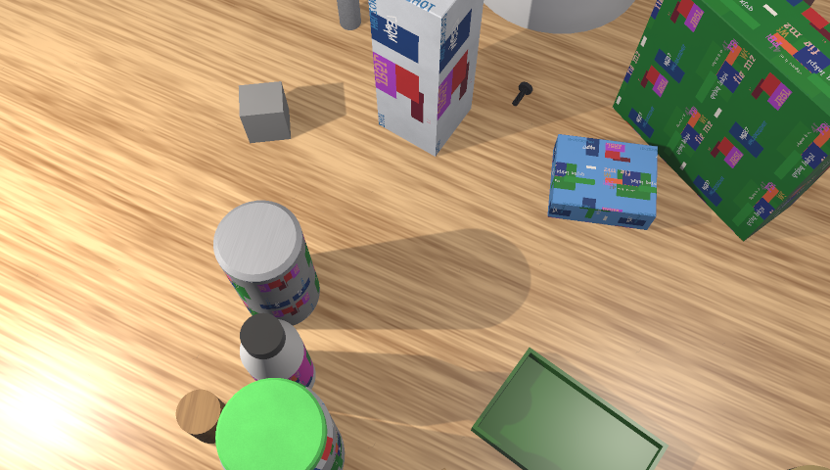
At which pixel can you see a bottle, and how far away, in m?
(275,351), 0.532 m

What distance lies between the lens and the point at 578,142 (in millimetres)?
702

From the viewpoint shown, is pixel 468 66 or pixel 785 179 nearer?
pixel 785 179

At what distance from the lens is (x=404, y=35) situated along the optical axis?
594 millimetres

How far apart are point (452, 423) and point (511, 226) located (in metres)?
0.187

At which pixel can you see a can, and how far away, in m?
[267, 260], 0.556 m

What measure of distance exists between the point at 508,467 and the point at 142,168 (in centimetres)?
43.2

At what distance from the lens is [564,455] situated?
61.5 cm

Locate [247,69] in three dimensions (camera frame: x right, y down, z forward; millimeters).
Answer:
(-170, -168, 773)

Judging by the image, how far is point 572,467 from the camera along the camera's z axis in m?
0.612

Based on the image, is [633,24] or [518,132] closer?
[518,132]

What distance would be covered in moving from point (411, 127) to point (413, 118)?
1.7cm

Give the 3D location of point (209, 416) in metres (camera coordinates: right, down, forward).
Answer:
(-0.157, 0.139, 0.586)

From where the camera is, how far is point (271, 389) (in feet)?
1.701

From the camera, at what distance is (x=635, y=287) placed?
2.221ft

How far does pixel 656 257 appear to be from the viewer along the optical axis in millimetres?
689

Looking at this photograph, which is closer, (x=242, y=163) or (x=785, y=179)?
(x=785, y=179)

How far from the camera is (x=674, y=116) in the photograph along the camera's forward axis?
2.218ft

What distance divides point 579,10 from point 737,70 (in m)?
0.218
